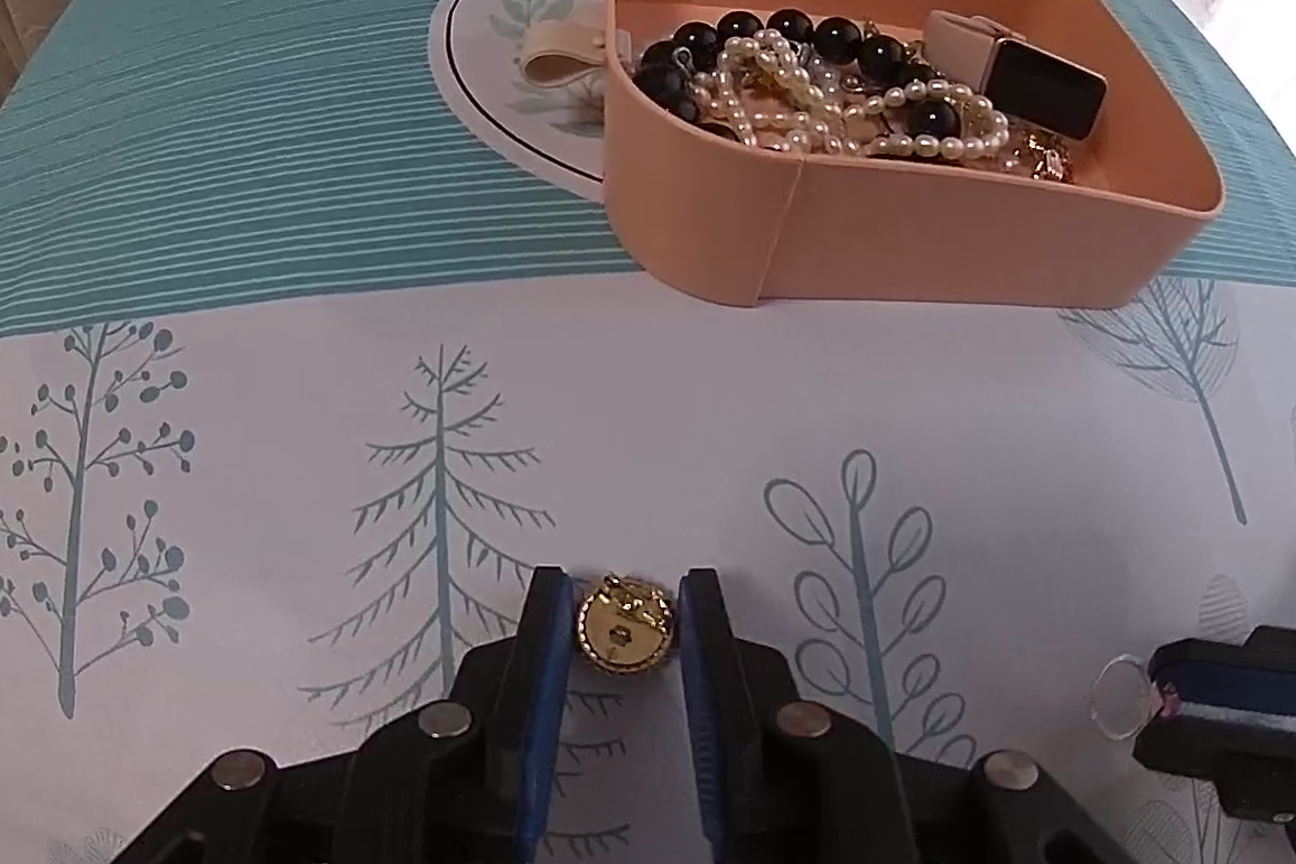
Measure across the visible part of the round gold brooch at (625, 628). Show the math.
True size ≈ 1.9 cm
Edges: (618, 675), (633, 577)
Apparent size = √((633 − 618)² + (675 − 577)²) = 99 px
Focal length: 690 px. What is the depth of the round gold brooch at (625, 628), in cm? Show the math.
Distance from the camera = focal length × true size ÷ apparent size = 690 × 1.9 ÷ 99 = 13.2 cm
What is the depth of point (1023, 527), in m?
0.139
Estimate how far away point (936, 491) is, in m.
0.142
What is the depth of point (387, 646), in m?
0.125
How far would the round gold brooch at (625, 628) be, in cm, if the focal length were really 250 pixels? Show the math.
Distance from the camera = focal length × true size ÷ apparent size = 250 × 1.9 ÷ 99 = 4.8 cm
